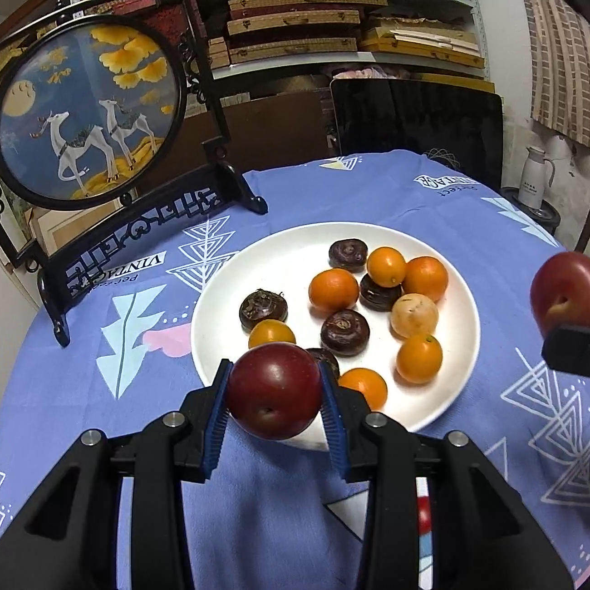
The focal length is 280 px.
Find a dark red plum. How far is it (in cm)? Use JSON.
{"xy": [273, 386], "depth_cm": 9.1}
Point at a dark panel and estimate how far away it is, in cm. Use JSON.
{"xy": [414, 126], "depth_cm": 91.3}
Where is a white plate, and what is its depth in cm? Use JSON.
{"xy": [301, 253], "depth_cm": 32.1}
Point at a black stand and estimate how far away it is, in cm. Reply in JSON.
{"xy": [87, 113], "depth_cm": 25.5}
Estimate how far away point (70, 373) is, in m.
0.27
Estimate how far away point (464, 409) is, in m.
0.17
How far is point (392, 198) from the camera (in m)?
0.40
